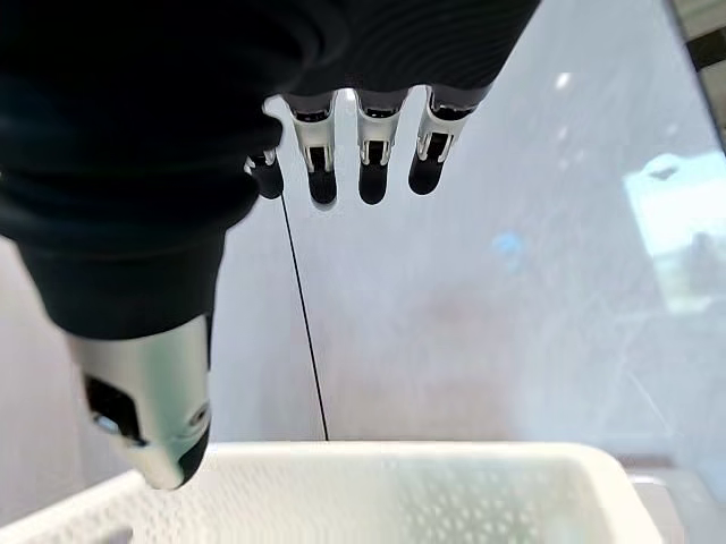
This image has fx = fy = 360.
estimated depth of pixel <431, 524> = 26 centimetres
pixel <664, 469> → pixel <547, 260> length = 26 centimetres
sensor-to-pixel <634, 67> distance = 43 centimetres
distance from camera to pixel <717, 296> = 38 centimetres
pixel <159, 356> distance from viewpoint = 6 centimetres
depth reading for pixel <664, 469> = 38 centimetres
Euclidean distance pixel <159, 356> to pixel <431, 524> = 27 centimetres
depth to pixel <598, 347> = 42 centimetres
